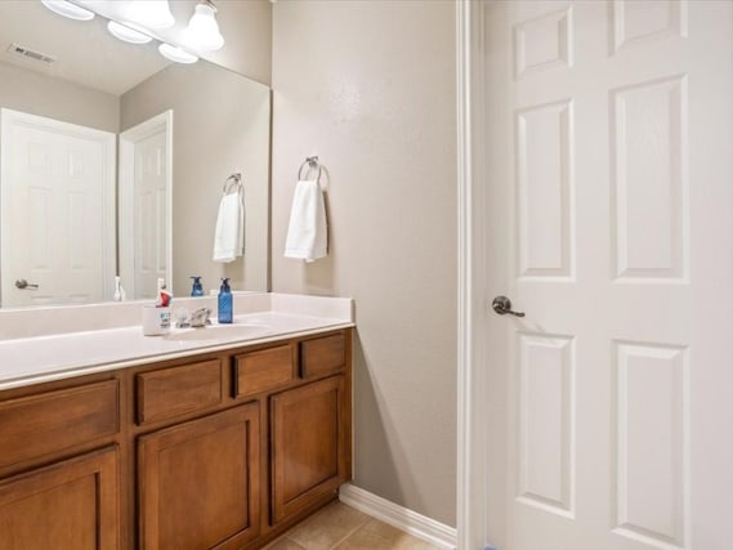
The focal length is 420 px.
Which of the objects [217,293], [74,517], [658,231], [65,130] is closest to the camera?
[74,517]

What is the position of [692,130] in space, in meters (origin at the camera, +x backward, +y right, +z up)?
(-1.24, 0.95, 0.42)

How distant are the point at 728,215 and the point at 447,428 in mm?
1131

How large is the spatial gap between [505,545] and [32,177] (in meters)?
2.17

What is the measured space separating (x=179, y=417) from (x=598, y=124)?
5.34 ft

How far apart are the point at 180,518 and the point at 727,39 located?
2.12 metres

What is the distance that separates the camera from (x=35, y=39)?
1463 mm

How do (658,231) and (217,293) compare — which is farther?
(217,293)

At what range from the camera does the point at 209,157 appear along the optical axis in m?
2.02

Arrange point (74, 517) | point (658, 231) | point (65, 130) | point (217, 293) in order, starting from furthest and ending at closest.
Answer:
point (217, 293)
point (65, 130)
point (658, 231)
point (74, 517)

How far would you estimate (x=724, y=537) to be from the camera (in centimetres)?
121

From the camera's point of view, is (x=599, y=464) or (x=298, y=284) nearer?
(x=599, y=464)

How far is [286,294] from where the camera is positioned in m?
2.17

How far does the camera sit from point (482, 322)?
5.22 ft

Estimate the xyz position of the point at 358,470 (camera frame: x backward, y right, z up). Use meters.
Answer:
(-1.90, -0.04, -0.89)

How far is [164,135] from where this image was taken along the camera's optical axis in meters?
1.84

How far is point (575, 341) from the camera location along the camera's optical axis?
1428 millimetres

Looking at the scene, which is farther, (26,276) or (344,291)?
(344,291)

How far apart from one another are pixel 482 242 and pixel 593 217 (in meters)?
0.38

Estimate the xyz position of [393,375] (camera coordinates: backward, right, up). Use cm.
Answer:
(-179, 12, -43)

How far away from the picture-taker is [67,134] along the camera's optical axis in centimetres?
154

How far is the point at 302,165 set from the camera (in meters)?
2.09

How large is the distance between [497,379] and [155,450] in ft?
3.87
